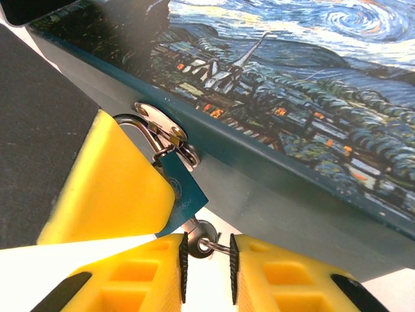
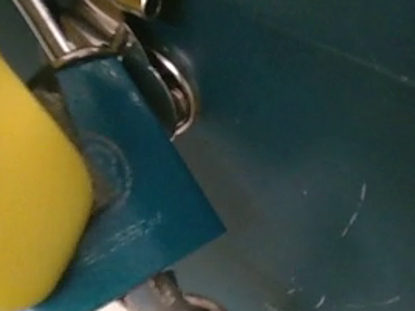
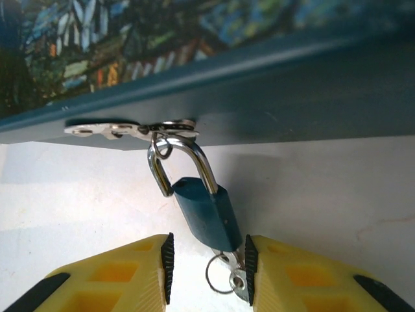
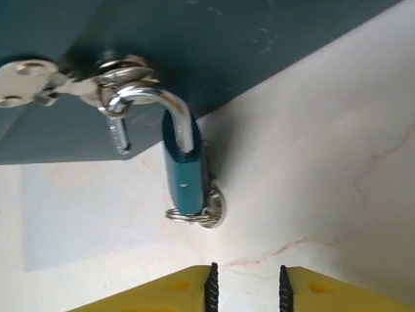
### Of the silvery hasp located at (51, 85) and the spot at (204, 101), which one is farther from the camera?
the spot at (204, 101)

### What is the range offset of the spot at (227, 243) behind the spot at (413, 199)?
4.8 centimetres

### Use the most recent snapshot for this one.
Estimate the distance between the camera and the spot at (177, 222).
14.9 centimetres

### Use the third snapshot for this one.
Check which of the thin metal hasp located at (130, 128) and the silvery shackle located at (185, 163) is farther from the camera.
the silvery shackle

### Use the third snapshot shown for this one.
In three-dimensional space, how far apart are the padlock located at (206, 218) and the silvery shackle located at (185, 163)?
4.3 centimetres

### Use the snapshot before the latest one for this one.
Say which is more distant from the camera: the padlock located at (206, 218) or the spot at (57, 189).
the spot at (57, 189)

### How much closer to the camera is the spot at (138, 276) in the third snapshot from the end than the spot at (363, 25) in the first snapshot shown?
4.0 centimetres

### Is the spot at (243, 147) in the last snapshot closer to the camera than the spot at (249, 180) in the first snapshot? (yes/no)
no

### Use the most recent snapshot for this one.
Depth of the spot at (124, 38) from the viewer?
7.5 centimetres

